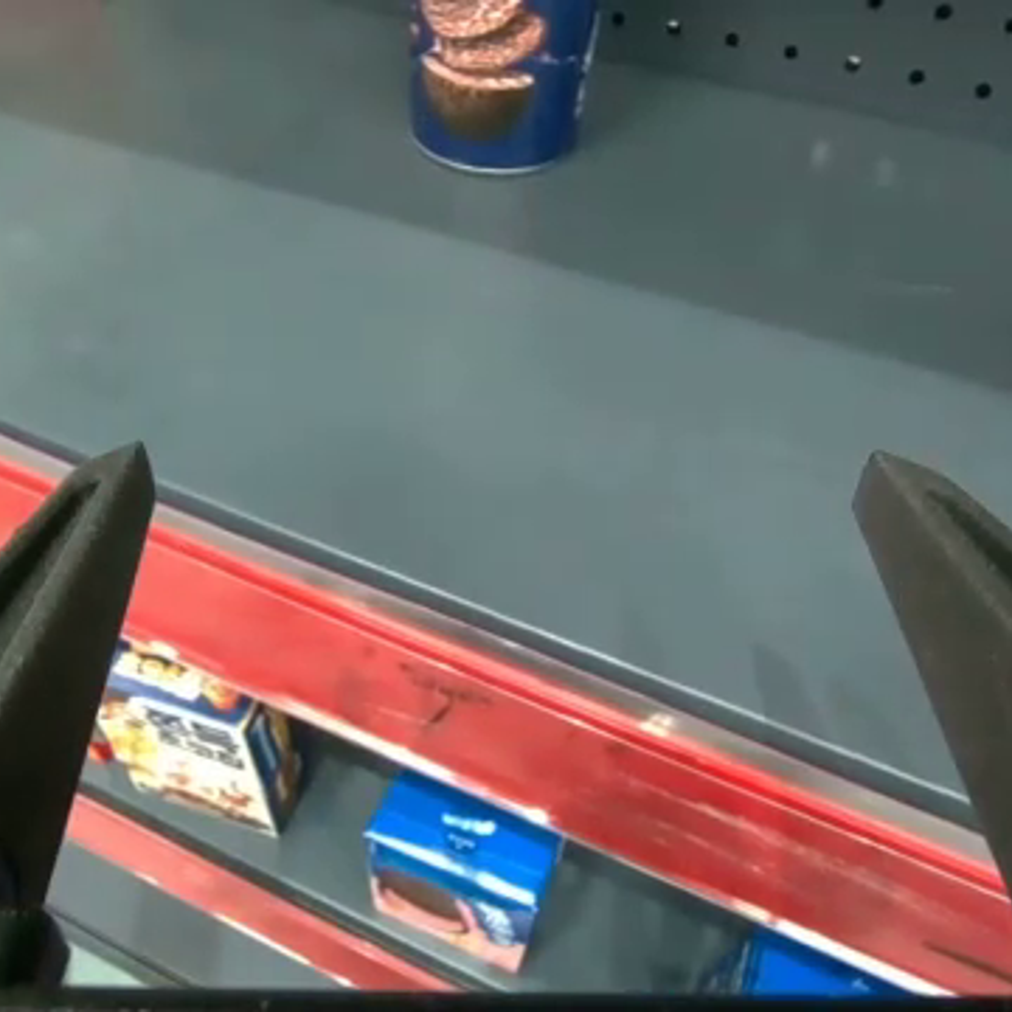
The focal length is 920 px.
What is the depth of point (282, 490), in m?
0.252
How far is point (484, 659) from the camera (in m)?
0.227
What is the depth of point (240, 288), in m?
0.305
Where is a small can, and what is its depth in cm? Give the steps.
Location: (501, 52)
Edges: (411, 87), (583, 87)
Size in pixels = 583 - 411 = 172 px
Physical size ≈ 6.3 cm
Depth = focal length × physical size / size in pixels = 920 × 6.3 / 172 = 33.7 cm
